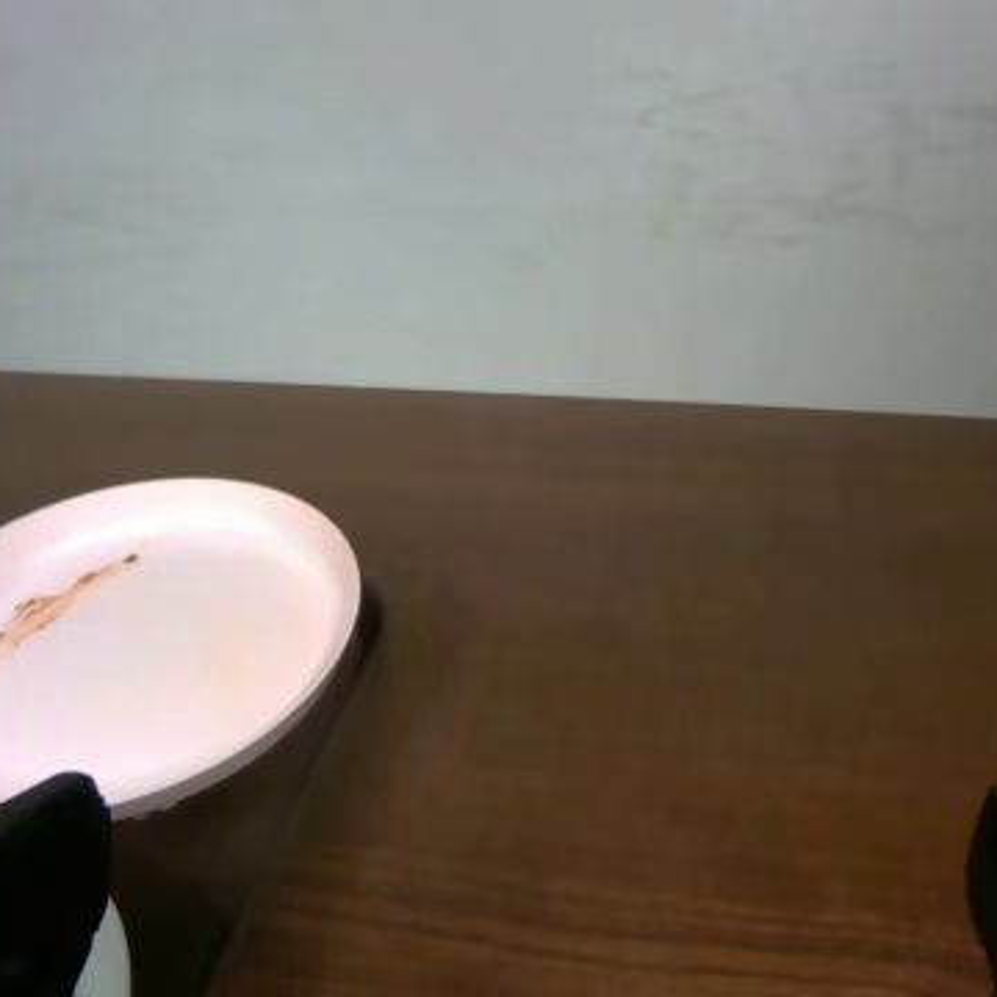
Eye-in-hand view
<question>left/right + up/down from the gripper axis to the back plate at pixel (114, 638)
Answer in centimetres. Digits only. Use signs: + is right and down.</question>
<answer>[-17.8, 14.0]</answer>
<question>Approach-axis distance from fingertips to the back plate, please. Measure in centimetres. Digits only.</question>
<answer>24.4</answer>
